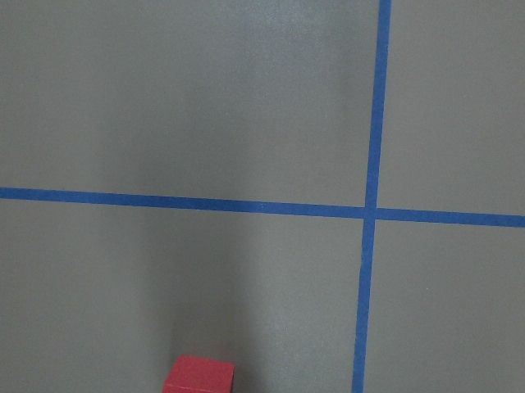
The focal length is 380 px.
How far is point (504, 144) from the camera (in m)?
0.326
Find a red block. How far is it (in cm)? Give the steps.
Position in the image: (194, 376)
Endpoints: (169, 374), (233, 374)
Apparent size = 233 - 169 = 64 px
Physical size ≈ 5.4 cm
Depth = focal length × physical size / apparent size = 380 × 5.4 / 64 = 32.1 cm
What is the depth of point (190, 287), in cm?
33.9
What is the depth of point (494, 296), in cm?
33.2
